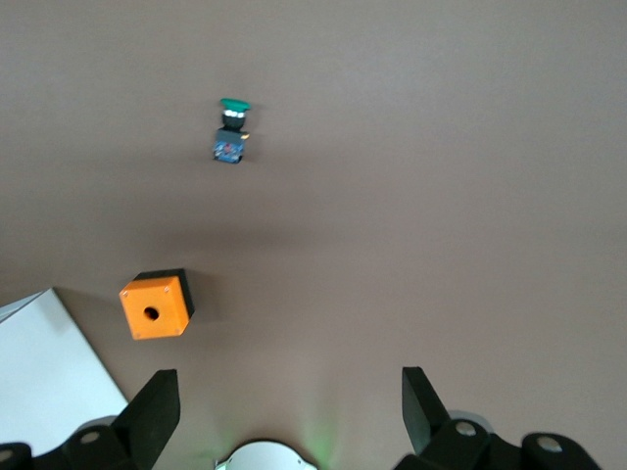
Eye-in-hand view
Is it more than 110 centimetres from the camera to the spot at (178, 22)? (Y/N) N
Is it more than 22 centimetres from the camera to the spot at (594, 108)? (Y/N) Y
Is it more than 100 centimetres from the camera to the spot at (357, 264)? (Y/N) N
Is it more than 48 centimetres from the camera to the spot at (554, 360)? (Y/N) Y
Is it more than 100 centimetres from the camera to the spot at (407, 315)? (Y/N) N
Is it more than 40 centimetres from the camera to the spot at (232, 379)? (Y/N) Y
